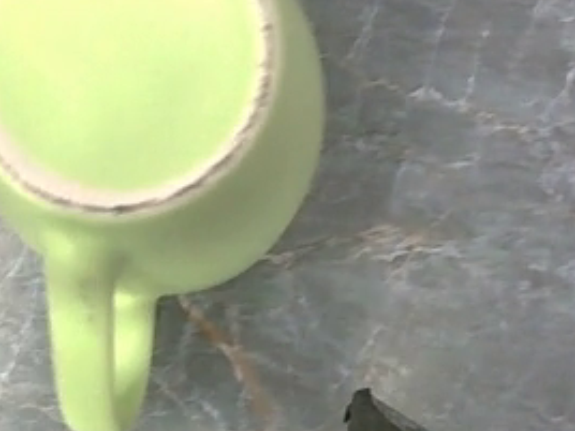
So how far away from us is the point at [511, 116] in this picture (cm)? Number only. -> 26.5
Looking at this photo, what's the depth of the point at [78, 303] (cm)? Number only. -> 17.5
How far away from the viewer does the point at [89, 202] sit (cm)? Number only. -> 15.7
I need to know if the point at [239, 95] is closer than 22 centimeters to the camera. Reply YES or NO. -> YES
Calculate the distance from the point at [95, 369] to the point at [511, 116]. Answer in cm. Number only. -> 13.6
What is the depth value of the point at [363, 318] (cm)? Number only. -> 25.9
